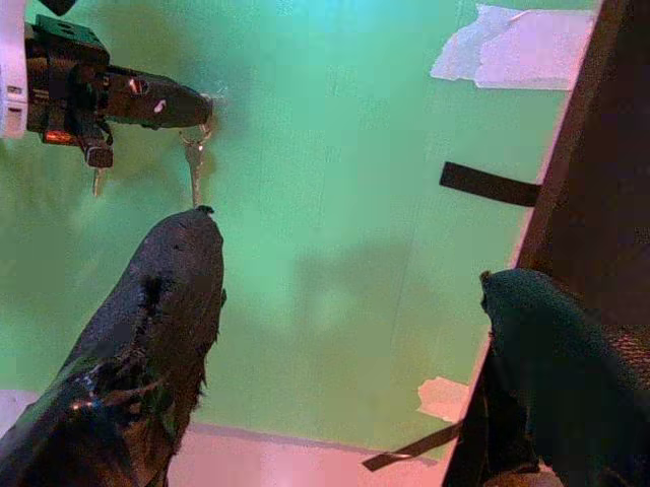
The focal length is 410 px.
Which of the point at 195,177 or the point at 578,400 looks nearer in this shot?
the point at 578,400

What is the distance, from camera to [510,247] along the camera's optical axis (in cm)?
30.2

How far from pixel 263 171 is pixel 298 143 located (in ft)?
0.109

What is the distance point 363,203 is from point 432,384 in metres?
0.173

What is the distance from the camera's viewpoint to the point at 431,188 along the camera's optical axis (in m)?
0.291

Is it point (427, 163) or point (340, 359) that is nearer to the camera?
point (427, 163)

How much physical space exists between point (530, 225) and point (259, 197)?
22.2 centimetres

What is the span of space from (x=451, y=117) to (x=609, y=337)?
231 mm

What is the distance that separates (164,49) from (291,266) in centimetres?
17.9

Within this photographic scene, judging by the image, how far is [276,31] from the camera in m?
0.265

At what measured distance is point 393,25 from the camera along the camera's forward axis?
10.11 inches

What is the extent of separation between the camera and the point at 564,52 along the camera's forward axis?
0.823 ft

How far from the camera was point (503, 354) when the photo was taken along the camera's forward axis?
0.302ft

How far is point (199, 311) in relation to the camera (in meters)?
0.076

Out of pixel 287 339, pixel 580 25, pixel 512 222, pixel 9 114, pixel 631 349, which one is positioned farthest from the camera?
pixel 287 339

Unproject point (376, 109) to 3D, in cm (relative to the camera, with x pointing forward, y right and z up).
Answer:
(27.6, 3.6, 8.9)

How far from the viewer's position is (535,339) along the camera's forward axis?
8.1 cm

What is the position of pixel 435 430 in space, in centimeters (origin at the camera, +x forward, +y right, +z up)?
(36.9, 10.2, -17.5)

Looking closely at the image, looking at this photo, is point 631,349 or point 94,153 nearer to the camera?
point 631,349

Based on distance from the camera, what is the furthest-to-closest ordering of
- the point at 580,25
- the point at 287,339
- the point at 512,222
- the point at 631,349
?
1. the point at 287,339
2. the point at 512,222
3. the point at 580,25
4. the point at 631,349

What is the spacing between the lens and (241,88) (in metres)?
0.279

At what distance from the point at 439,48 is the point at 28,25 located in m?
0.225

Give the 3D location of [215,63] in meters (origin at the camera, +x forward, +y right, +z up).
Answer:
(0.274, -0.073, 0.120)
